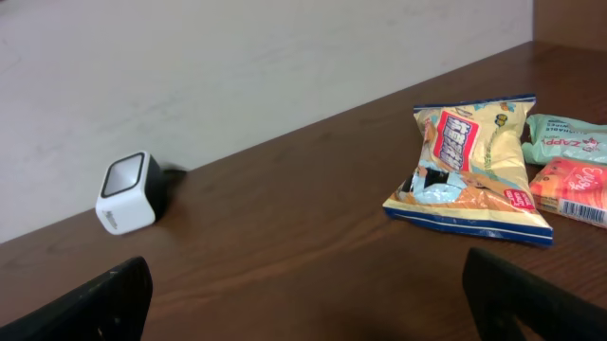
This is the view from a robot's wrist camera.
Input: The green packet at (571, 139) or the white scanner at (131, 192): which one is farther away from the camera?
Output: The white scanner.
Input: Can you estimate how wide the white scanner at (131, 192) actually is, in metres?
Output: 0.107 metres.
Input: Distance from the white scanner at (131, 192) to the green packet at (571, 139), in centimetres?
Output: 54.8 centimetres.
